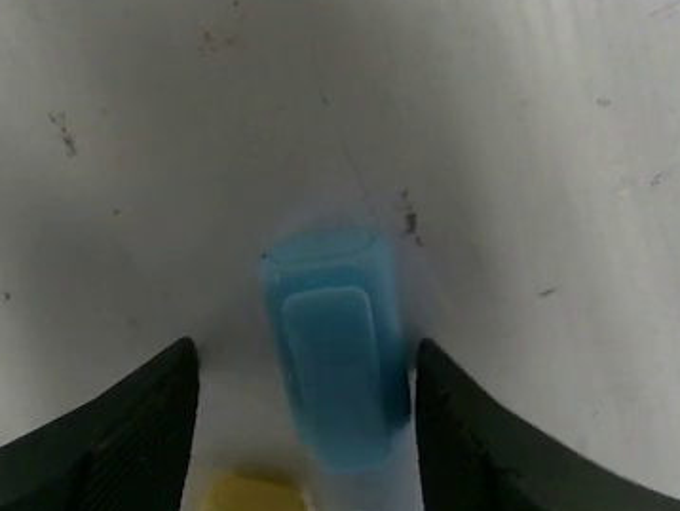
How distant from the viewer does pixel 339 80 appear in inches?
4.83

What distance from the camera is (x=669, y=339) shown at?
0.148 m

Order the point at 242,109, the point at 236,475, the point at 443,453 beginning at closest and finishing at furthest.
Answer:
the point at 443,453 < the point at 242,109 < the point at 236,475

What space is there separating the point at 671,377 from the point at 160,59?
117mm

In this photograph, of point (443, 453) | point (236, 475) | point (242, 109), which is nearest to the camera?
point (443, 453)

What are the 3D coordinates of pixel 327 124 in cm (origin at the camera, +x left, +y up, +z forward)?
(0.2, 2.2, 12.6)

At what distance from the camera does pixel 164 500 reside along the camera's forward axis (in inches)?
4.71

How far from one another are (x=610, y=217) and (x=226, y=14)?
2.98 inches

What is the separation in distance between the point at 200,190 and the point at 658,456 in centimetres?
11.5

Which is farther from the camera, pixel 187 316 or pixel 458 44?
pixel 187 316

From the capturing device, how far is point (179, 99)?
12.4 cm

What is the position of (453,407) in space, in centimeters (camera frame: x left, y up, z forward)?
(-1.6, -2.2, 10.7)

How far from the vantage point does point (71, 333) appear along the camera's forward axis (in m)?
0.146

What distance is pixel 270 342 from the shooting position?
0.484 ft

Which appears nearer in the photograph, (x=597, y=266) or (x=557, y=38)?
(x=557, y=38)

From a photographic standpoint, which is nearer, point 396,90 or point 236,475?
point 396,90

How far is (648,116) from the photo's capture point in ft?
0.413

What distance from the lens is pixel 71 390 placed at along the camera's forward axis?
0.503ft

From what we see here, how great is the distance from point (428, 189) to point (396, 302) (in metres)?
0.022

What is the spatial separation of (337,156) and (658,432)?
0.094 metres

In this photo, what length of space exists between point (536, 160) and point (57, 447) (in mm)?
89

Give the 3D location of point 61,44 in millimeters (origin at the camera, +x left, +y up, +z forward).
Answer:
(45, 34, 119)

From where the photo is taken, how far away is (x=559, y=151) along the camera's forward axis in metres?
0.129
